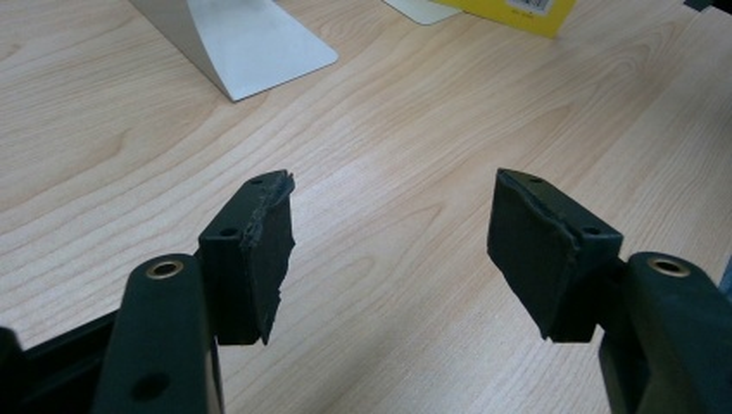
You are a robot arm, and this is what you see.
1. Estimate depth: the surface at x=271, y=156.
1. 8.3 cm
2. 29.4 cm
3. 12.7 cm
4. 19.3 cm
4
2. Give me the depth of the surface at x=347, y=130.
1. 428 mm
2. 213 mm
2
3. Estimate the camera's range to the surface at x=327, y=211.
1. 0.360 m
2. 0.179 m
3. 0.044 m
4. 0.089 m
2
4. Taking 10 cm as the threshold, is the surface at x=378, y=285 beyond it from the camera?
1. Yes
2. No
1
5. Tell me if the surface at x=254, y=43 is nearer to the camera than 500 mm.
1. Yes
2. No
1
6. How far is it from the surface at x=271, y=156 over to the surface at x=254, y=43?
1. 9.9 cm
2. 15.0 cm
1
